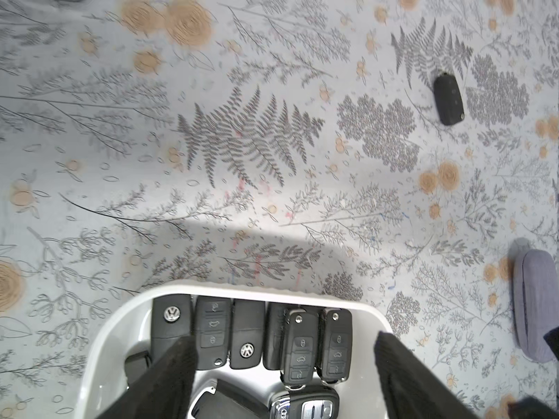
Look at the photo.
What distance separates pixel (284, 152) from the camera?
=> 25.9 cm
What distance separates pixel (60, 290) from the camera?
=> 19.6 cm
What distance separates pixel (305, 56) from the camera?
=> 26.9 cm
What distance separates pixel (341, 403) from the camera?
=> 26.8 cm
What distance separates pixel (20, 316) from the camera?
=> 18.8 cm
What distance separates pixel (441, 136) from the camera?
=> 33.2 cm
